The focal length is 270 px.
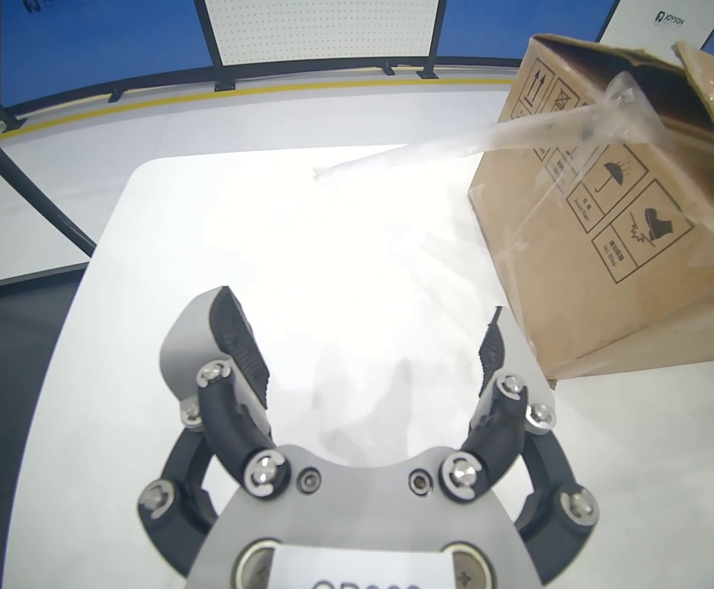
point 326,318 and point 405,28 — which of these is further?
point 405,28

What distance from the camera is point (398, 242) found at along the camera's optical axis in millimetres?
291

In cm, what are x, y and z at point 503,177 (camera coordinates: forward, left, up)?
(25.6, -13.6, 11.6)

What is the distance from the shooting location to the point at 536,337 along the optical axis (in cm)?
21.8

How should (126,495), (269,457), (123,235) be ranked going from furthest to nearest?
(123,235) → (126,495) → (269,457)

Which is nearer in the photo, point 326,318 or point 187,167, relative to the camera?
point 326,318

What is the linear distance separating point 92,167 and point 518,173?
1908 mm

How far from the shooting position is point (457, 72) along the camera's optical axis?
2064 mm

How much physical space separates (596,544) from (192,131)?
2.03 m

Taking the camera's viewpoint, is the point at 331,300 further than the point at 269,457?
Yes

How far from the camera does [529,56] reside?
0.20 m

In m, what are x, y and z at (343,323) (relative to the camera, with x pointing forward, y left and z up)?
(0.239, 0.018, -0.025)

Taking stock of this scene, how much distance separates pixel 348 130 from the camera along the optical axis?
1.54m

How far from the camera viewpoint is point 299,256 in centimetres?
27.6

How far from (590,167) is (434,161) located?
0.24 metres

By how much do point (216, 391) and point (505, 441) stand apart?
0.260 feet

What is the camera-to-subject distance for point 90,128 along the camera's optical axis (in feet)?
4.66

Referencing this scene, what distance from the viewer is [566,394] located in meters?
0.21

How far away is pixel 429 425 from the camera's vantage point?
0.20m

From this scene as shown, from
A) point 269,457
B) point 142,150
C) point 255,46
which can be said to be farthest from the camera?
point 255,46

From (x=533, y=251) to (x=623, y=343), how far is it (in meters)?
0.10

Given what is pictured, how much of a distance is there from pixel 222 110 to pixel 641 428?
2.15m

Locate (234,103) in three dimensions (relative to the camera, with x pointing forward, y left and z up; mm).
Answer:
(1616, 819, 1214)
